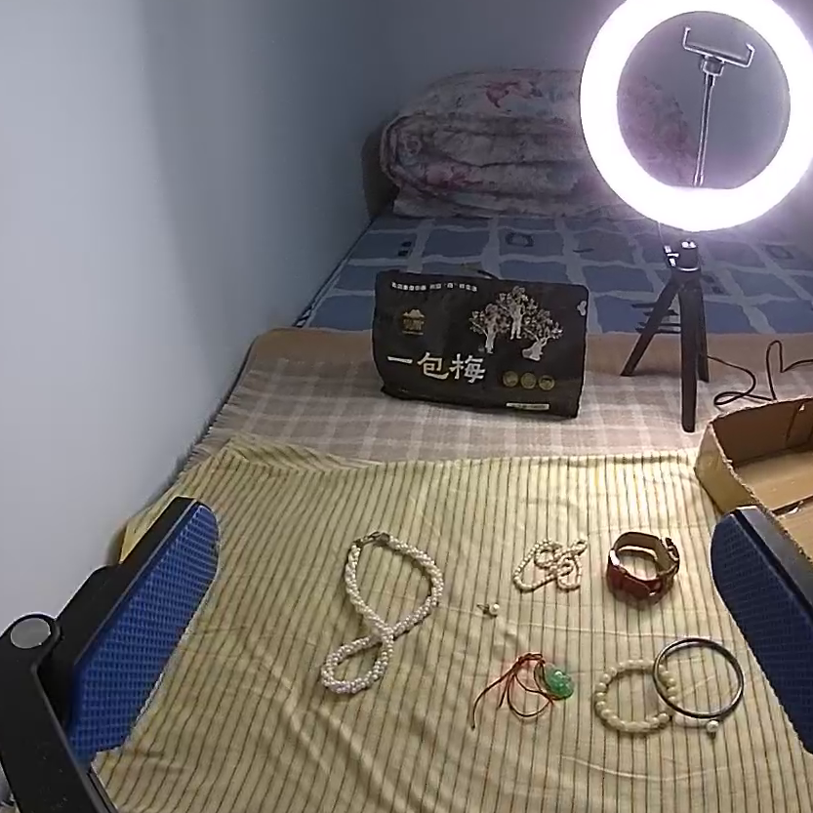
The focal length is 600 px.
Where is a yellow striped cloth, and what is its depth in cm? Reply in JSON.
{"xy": [269, 793], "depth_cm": 28.7}
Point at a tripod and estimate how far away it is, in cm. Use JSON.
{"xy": [681, 287], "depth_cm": 62.0}
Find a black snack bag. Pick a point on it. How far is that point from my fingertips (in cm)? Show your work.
Where the fingertips would meet: at (457, 493), depth ≈ 13.1 cm
Black snack bag: at (454, 340), depth ≈ 65.7 cm
Ahead = object depth - fingertip depth = 65.7 - 13.1 = 52.6 cm
Right of the fingertips ≈ -0.4 cm
Down from the fingertips ≈ -3.1 cm
Total distance = √(ahead² + right² + down²) = √(52.6² + (-0.4)² + (-3.1)²) = 52.7 cm
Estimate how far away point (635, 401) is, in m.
0.679
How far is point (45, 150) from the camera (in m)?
0.370
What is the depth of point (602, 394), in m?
0.694
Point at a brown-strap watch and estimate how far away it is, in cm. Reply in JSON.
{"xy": [632, 586], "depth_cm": 42.9}
